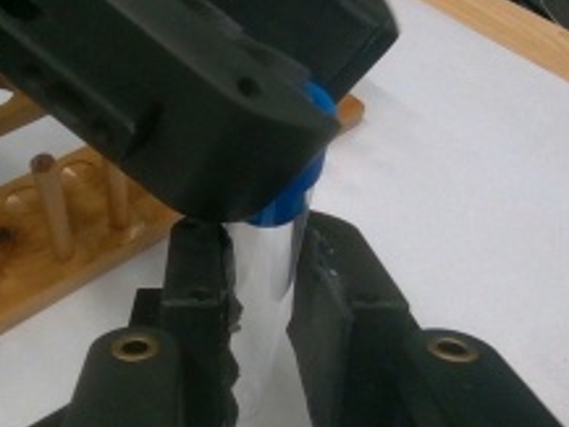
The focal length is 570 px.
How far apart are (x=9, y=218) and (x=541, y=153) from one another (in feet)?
0.993

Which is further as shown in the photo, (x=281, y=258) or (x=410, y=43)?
(x=410, y=43)

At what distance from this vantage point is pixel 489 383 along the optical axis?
68 mm

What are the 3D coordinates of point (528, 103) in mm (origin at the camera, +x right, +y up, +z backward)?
(154, 70, -392)

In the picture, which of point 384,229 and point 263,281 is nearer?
point 263,281

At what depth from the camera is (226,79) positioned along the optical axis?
0.095 meters

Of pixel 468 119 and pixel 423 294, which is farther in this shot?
pixel 468 119

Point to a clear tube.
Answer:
[266, 276]

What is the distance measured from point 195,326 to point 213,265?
12 millimetres

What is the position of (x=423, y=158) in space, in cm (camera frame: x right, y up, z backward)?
(7.9, 3.2, -34.6)

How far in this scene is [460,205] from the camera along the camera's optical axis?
1.069 ft

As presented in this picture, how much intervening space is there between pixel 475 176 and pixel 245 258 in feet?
0.904

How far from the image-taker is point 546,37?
0.485 metres

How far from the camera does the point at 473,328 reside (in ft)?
0.905

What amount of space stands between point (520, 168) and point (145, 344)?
322 millimetres

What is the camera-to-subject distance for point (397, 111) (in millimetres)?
371

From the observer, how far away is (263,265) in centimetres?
9.3

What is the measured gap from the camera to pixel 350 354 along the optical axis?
8.0 centimetres
